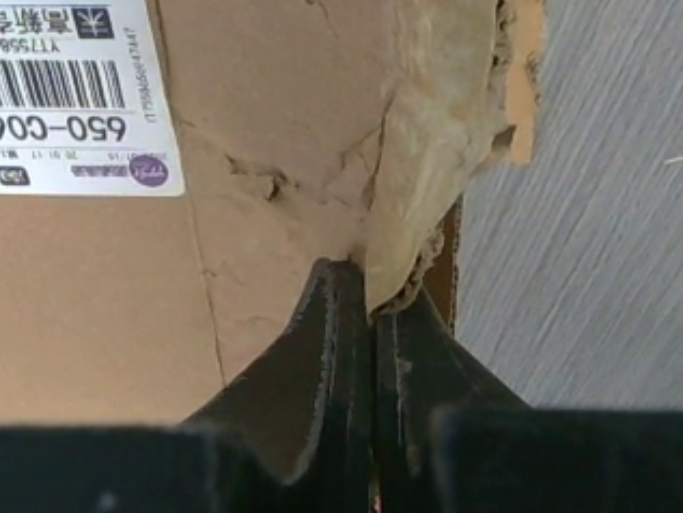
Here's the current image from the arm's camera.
I'm wondering how far the spot at pixel <216, 72> is from the spot at pixel <412, 367>. Report lengths in cm.
6.4 cm
I'd like the distance from the camera to the spot at pixel <412, 367>. Report lengths in cm.
9.5 cm
What's the straight distance from the spot at pixel <145, 173> over to the spot at pixel <31, 266>? Report lengths in cm.
3.4 cm
Report the depth value at the spot at pixel <192, 50>. Report lengths in cm.
13.4 cm
Depth reading at the spot at pixel <31, 266>? Report lengths in cm.
16.6 cm
What is the true 3D distance from the spot at pixel <319, 354> to the spot at pixel <397, 365>? Report lengths in cm.
0.9 cm
How far into the scene is the spot at pixel <397, 365>, counting from the camera? Report lengths in cm.
9.6 cm
